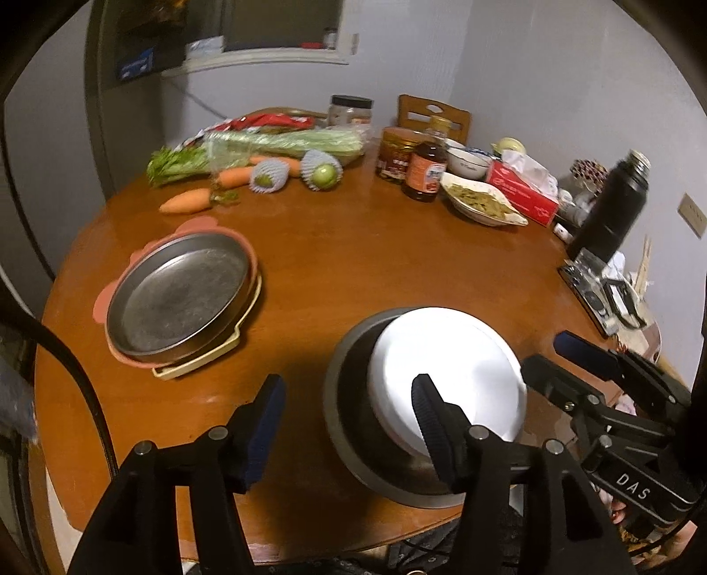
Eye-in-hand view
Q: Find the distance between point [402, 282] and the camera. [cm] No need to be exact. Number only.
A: 29
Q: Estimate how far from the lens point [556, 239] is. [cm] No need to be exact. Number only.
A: 47
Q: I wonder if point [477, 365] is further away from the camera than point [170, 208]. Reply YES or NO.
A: NO.
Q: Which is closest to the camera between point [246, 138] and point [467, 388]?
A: point [467, 388]
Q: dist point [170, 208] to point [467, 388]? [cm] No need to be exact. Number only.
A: 42
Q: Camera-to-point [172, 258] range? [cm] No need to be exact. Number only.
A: 23
